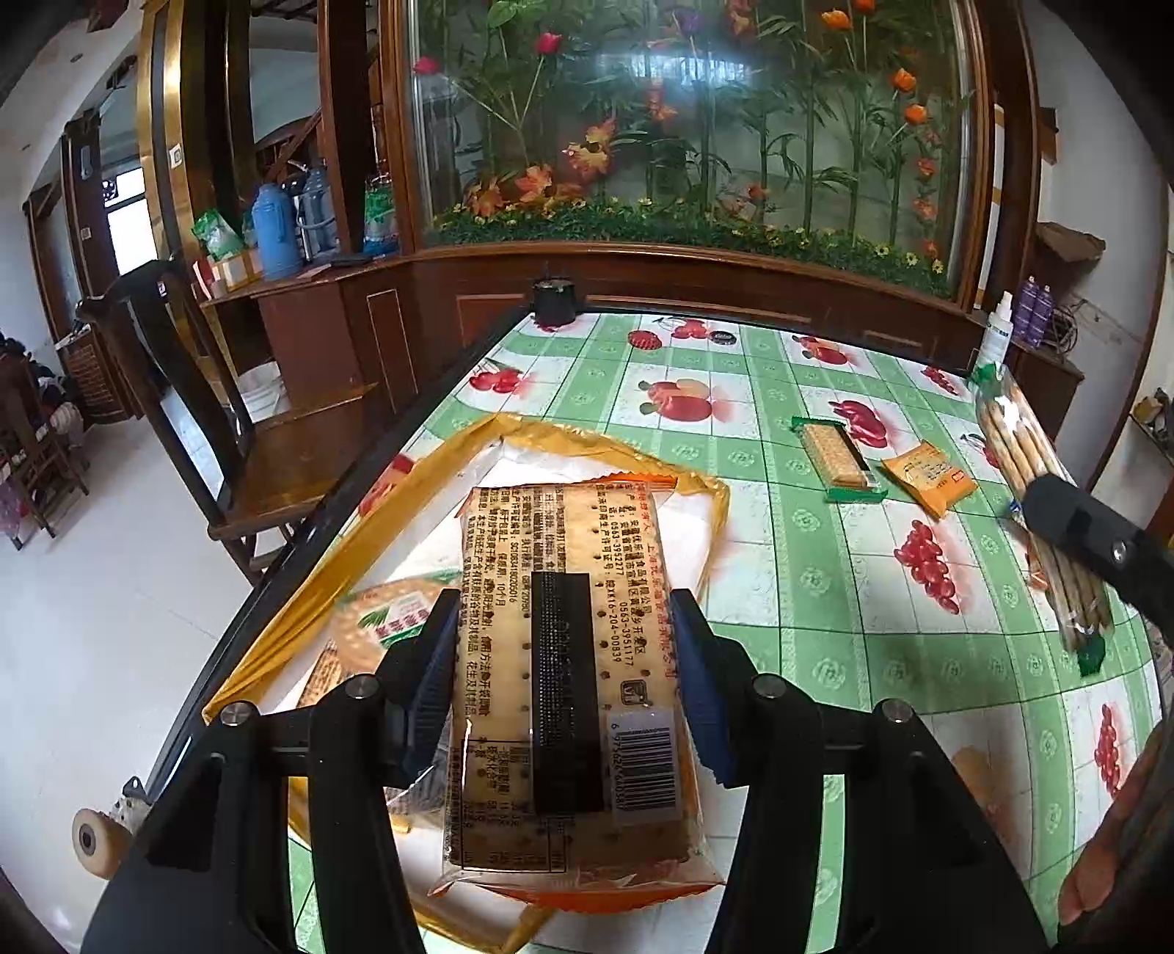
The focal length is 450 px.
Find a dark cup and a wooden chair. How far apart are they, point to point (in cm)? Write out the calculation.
Dark cup: at (554, 301), depth ≈ 57.8 cm
Wooden chair: at (220, 425), depth ≈ 75.3 cm
Gap across the image ≈ 72.6 cm
Depth gap = 75.3 - 57.8 = 17.5 cm
Distance = sqrt(gap across the image^2 + depth gap^2) = sqrt(72.6^2 + 17.5^2) = 74.7 cm
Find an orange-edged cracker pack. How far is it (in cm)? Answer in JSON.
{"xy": [565, 587], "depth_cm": 10.9}
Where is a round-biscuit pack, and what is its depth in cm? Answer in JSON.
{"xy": [381, 631], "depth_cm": 20.3}
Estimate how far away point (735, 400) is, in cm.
43.0
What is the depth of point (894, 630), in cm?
22.0
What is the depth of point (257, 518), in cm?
71.0
